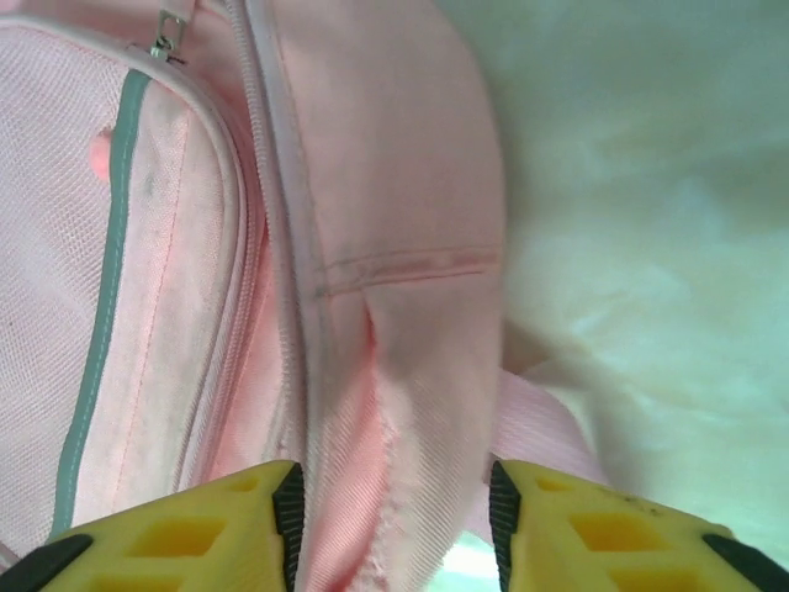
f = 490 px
How far is the pink backpack fabric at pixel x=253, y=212 from the fingertips, broken down into sideways, up-down and forward-back?
41 mm left, then 34 mm up, then 69 mm forward
Where's the pink strap at pixel x=530, y=412 relative to the claw, left or right?
right
What is the projected distance from the fingertips to the pink strap at pixel x=530, y=412 along the approach direction?
39 mm
